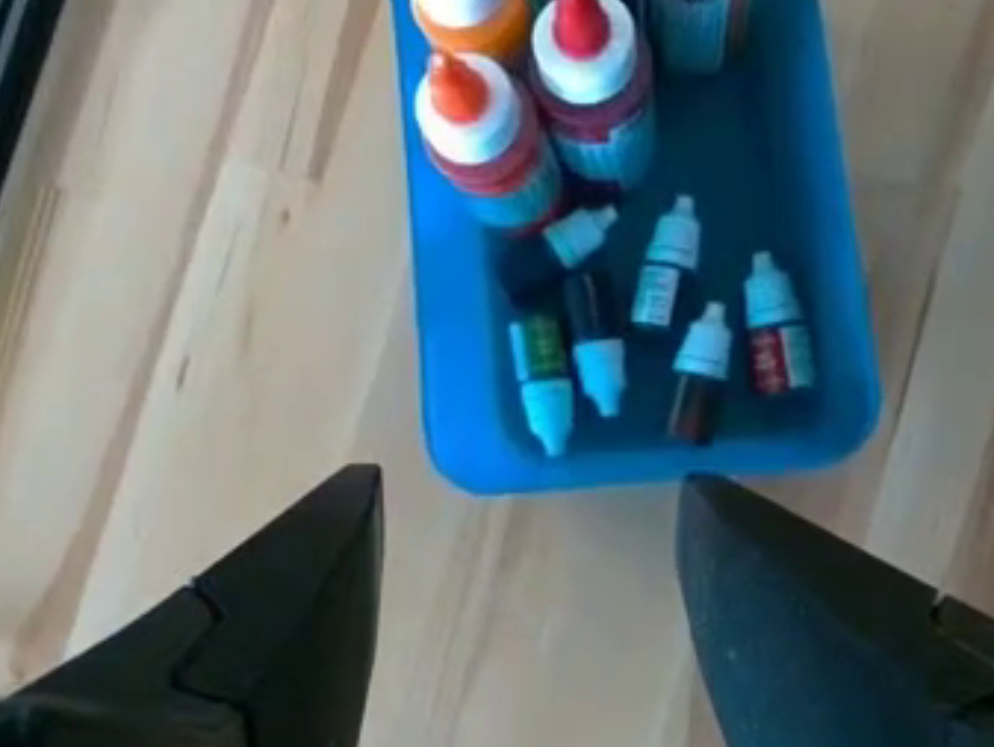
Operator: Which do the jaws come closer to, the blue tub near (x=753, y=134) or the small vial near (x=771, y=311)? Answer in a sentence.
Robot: The small vial is the nearer one.
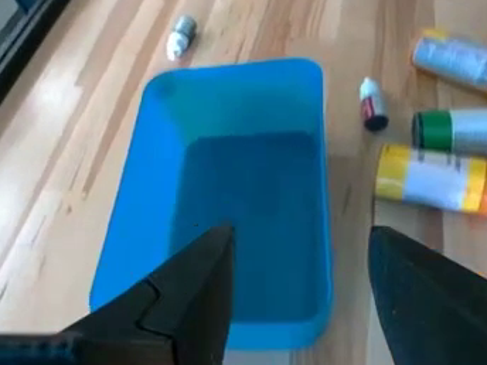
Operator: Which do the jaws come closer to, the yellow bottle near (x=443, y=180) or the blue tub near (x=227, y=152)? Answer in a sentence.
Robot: The yellow bottle is the nearer one.
